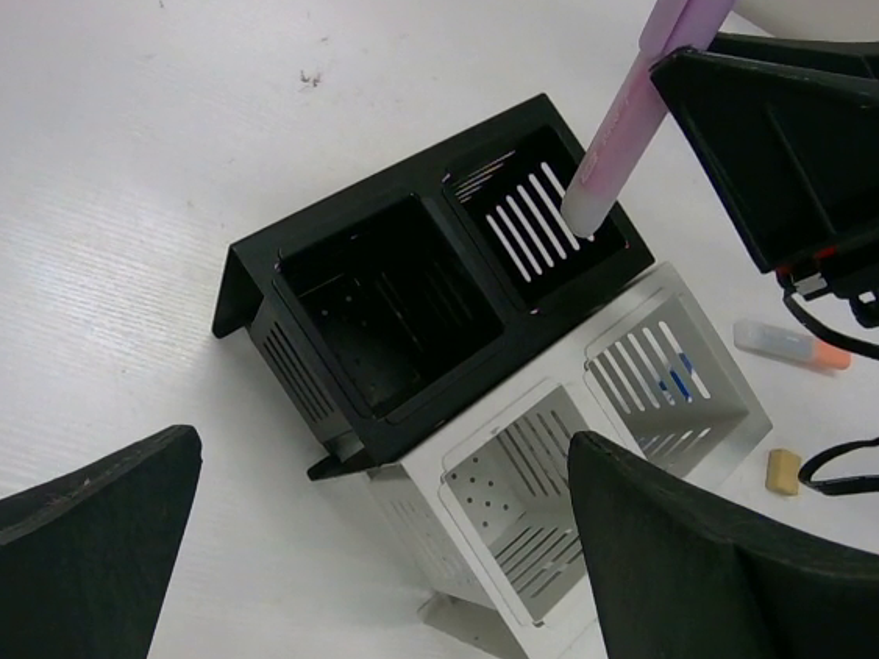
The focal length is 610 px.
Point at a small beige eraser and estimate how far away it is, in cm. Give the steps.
Position in the image: (786, 463)
Edges: (781, 493), (786, 450)
Size in pixels = √((786 − 781)² + (493 − 450)²) = 43 px
Physical size ≈ 3.5 cm
Depth = focal length × physical size ÷ size in pixels = 610 × 3.5 ÷ 43 = 49.7 cm
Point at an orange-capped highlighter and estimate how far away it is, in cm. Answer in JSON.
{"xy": [761, 338], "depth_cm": 50.5}
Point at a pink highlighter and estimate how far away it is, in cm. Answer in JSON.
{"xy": [687, 16], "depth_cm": 19.0}
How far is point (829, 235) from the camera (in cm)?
20.1
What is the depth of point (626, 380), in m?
0.377
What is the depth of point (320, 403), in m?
0.291
